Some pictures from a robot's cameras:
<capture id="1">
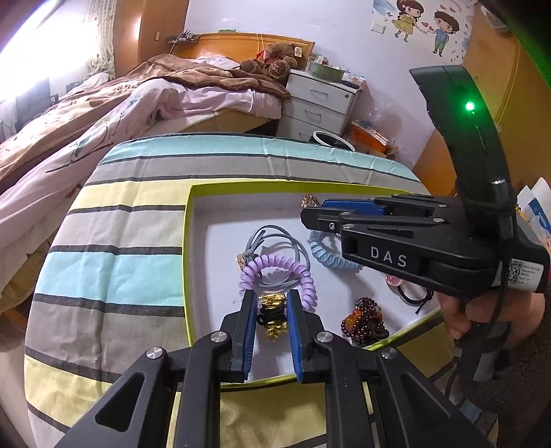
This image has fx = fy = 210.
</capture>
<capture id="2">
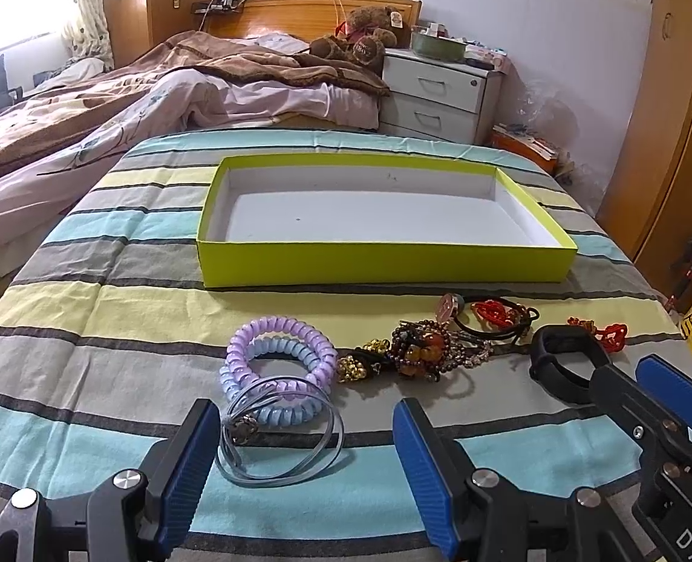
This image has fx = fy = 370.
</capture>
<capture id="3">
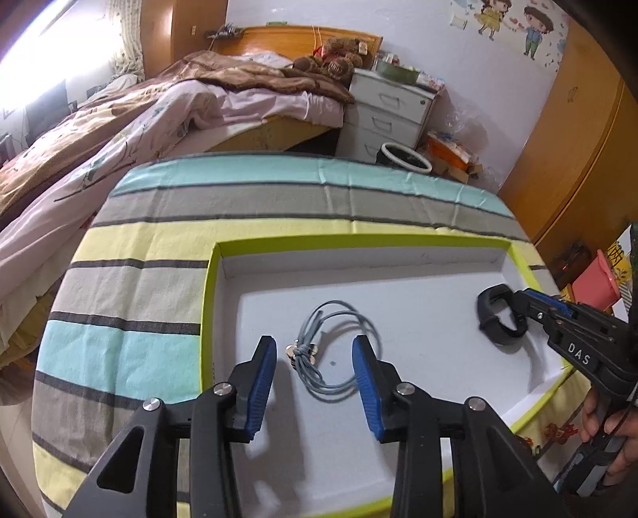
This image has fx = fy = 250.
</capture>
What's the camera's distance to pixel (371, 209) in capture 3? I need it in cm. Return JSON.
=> {"estimate_cm": 23.1}
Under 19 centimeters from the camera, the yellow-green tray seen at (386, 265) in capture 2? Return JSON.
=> {"estimate": false}
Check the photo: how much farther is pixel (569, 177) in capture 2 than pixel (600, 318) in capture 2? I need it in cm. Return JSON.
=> {"estimate_cm": 122.8}
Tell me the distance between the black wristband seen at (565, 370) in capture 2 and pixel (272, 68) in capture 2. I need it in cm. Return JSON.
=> {"estimate_cm": 121.4}
